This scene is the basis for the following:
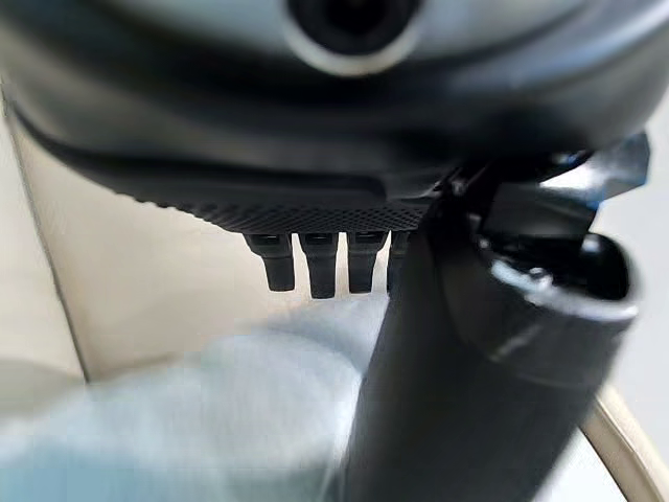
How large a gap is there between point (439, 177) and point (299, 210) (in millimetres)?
34

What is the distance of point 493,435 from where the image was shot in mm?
65

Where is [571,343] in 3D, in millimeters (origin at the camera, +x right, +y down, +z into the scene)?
(37, 13, 53)

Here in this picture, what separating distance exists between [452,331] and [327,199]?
3.8 centimetres

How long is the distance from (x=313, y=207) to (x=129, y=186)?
3.7 centimetres

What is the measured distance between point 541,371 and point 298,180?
0.057m

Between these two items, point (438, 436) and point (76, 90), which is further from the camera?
point (438, 436)

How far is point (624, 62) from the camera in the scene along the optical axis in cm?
4.4

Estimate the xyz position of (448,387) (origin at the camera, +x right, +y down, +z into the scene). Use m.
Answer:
(0.020, 0.025, 0.065)

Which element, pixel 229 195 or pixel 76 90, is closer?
pixel 76 90

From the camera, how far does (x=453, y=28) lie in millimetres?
43

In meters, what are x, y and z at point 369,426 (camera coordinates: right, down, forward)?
(0.006, 0.048, 0.093)

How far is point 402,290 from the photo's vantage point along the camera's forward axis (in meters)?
0.073

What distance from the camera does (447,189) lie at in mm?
64

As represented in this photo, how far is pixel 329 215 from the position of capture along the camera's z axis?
8.2 centimetres

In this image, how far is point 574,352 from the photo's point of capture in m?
0.054

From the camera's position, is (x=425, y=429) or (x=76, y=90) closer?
(x=76, y=90)

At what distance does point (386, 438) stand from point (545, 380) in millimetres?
46

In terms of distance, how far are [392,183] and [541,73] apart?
0.028 metres

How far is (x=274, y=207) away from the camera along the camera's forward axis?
0.076m

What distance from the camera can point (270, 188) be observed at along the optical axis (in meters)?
0.066
